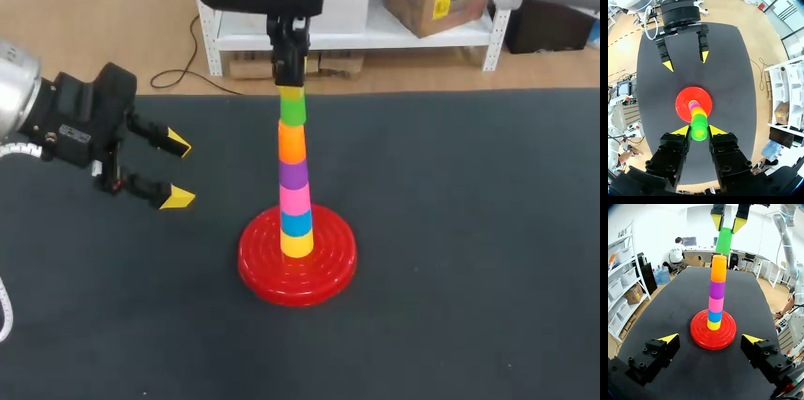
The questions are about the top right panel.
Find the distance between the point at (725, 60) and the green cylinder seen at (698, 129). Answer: approx. 42.7 cm
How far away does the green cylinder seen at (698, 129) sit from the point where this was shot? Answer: approx. 10.3 cm
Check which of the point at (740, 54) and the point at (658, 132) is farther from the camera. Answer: the point at (740, 54)
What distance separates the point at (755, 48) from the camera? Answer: approx. 134.3 cm
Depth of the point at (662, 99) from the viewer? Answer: approx. 37.9 cm
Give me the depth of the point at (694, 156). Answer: approx. 41.7 cm
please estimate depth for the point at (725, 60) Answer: approx. 43.4 cm
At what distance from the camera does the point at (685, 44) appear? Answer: approx. 39.0 cm
